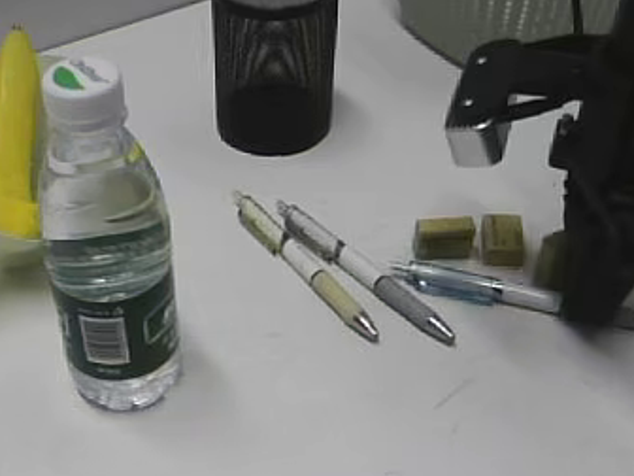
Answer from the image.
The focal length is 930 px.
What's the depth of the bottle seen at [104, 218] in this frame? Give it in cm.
38.7 centimetres
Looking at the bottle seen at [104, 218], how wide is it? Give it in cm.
5.4 centimetres
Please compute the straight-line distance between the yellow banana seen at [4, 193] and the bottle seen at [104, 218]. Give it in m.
0.167 metres
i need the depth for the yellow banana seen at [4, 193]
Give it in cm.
53.3 centimetres
